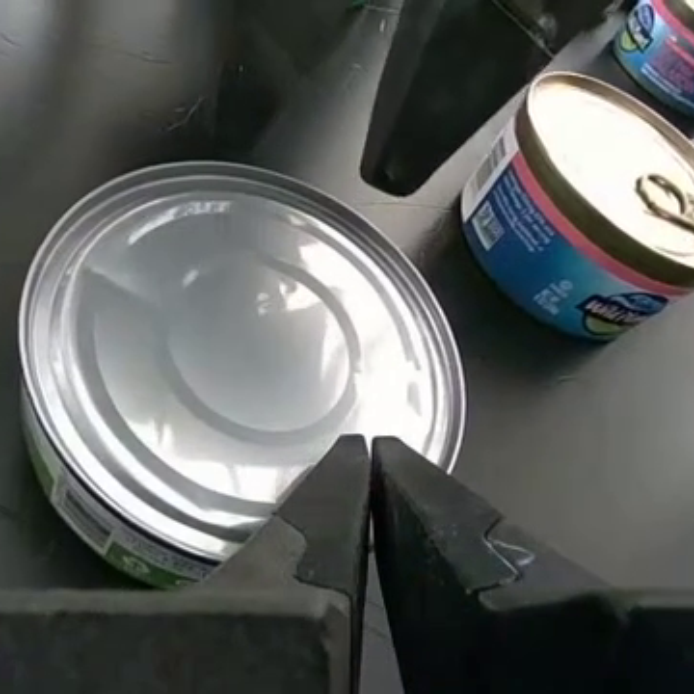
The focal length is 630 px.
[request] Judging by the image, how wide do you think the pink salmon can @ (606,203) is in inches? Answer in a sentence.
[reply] A grasp on the pink salmon can @ (606,203) requires a jaw opening of about 2.8 inches.
